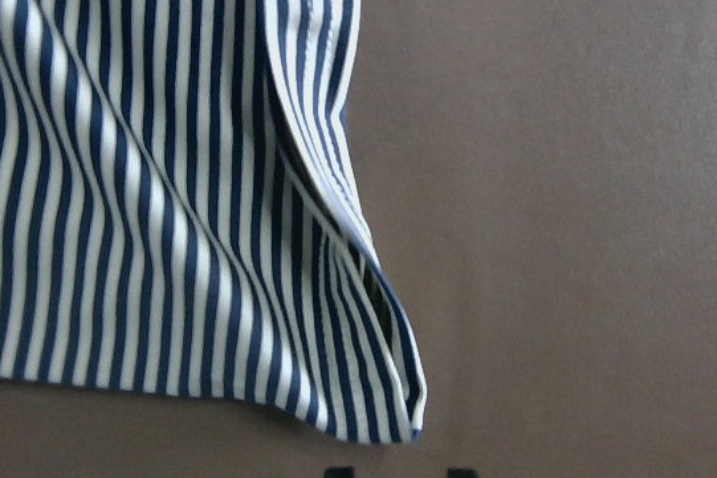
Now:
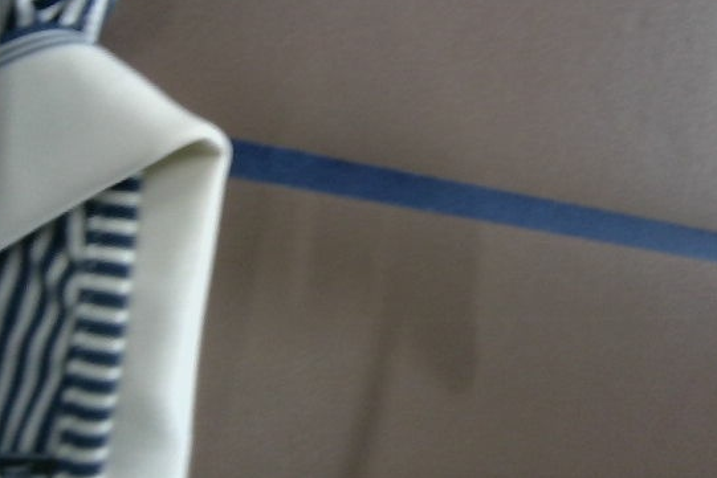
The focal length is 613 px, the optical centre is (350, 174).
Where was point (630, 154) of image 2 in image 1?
out of view
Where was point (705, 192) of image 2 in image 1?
out of view
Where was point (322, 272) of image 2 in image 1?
out of view
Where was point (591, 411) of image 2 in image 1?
out of view
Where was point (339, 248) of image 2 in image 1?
out of view
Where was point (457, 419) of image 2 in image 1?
out of view
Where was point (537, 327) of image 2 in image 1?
out of view
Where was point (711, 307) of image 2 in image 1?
out of view
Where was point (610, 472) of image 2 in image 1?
out of view
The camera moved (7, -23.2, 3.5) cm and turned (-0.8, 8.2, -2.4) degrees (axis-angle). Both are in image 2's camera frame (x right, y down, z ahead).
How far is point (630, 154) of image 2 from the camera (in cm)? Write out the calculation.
In image 1: out of view, so can't triangulate
Depth: about 19.8 cm
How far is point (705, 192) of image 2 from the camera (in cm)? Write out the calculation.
In image 1: out of view, so can't triangulate
Depth: about 20.8 cm
